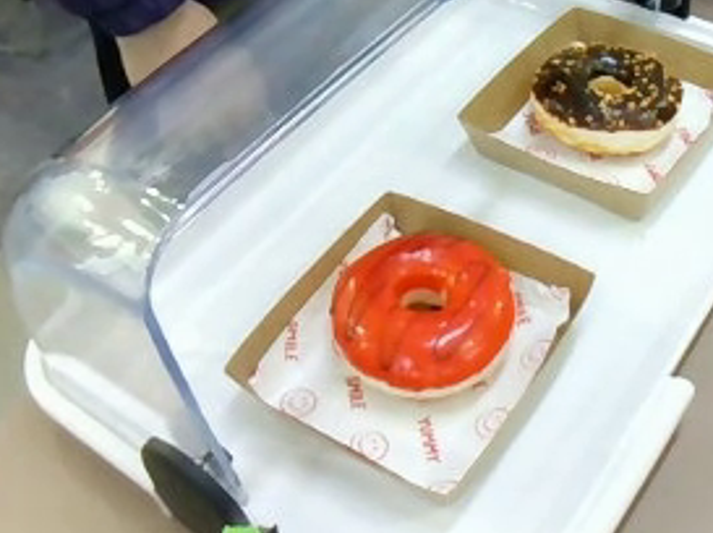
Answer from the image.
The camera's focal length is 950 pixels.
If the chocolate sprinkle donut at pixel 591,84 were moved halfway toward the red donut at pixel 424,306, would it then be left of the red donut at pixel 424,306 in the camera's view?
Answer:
No
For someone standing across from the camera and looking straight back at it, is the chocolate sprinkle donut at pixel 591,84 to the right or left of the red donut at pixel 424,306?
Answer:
Left
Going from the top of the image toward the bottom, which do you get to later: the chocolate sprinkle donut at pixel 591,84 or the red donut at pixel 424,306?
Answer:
The red donut
